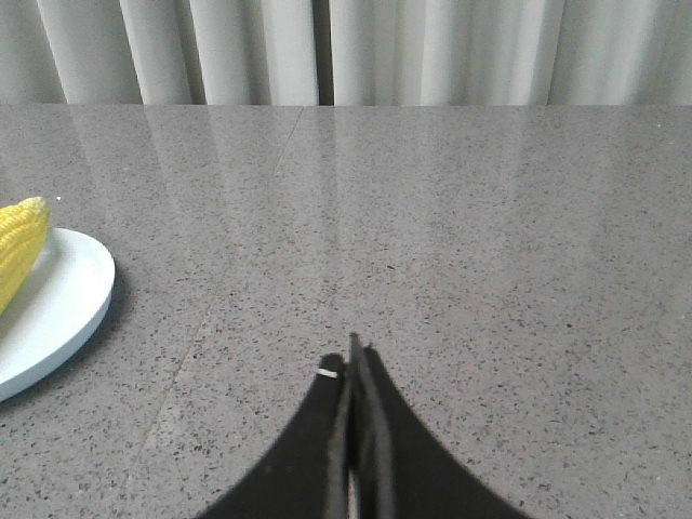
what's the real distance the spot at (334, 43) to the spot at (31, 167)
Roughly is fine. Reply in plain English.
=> Somewhere around 377 millimetres.
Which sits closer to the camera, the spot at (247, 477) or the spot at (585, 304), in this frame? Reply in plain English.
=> The spot at (247, 477) is closer.
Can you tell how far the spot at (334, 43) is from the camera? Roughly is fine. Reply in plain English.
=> Looks like 675 millimetres.
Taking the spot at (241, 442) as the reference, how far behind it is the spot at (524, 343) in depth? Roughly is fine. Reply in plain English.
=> Looks like 54 millimetres.
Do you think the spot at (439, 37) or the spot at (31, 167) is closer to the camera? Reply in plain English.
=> Going with the spot at (31, 167).
